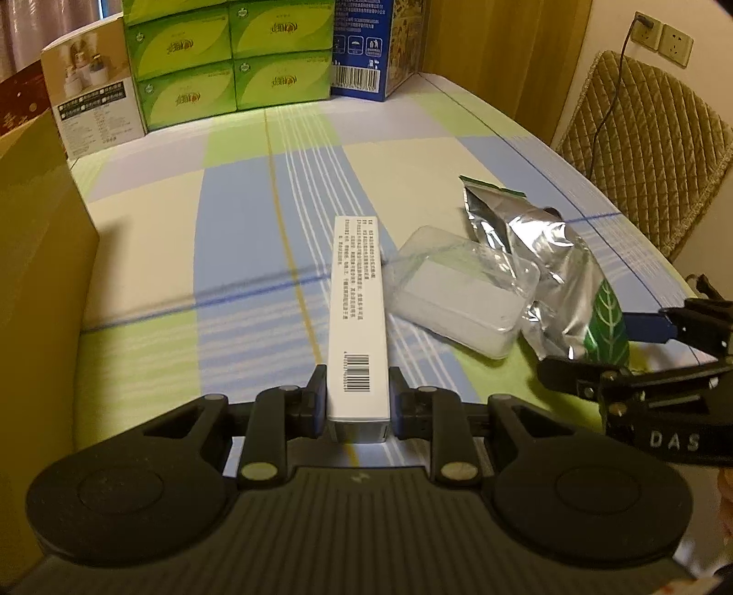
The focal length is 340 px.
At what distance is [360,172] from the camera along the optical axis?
0.310m

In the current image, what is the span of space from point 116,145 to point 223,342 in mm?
382

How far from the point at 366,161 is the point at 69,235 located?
276 millimetres

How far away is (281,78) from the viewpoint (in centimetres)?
38.4

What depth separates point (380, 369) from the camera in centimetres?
13.4

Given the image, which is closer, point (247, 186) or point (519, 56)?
point (247, 186)

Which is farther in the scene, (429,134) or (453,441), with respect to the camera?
(429,134)

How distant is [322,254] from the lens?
0.781 ft

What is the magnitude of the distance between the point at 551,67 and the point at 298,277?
2.890 ft

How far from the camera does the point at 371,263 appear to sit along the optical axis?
0.173 metres

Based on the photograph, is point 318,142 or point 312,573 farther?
point 318,142

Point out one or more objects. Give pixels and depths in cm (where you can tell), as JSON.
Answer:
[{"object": "plaid tablecloth", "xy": [238, 192], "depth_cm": 28.1}, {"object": "white product box", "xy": [91, 100]}, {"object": "stacked green tissue boxes", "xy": [229, 64], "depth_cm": 34.3}, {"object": "blue carton", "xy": [366, 45], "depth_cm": 37.9}, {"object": "cardboard box", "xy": [32, 256]}]

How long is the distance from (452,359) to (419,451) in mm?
59

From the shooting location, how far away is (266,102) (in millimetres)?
405

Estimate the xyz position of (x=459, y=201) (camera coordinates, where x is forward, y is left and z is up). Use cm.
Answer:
(29.1, -8.9, 7.9)

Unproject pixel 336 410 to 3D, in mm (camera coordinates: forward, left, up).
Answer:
(121, 9, -45)

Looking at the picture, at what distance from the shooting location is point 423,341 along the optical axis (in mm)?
198

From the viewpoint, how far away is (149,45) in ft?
0.903
